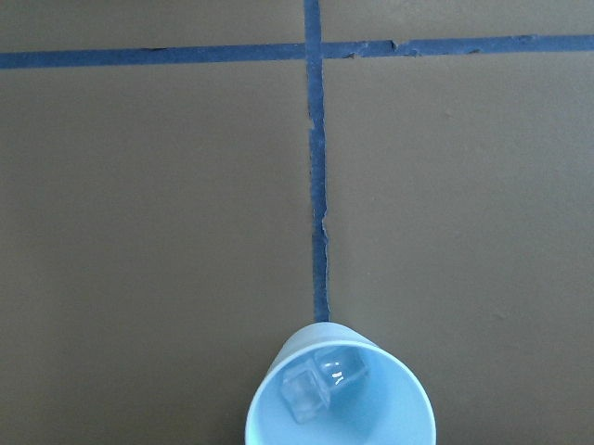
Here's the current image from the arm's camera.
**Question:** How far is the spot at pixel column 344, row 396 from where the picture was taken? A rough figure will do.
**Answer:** 0.25 metres

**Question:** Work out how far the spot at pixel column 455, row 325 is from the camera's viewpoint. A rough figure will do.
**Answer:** 0.26 metres

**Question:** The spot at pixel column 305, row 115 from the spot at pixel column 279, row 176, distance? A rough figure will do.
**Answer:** 0.04 metres

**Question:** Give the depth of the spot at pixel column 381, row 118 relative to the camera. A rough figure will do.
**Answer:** 0.26 metres

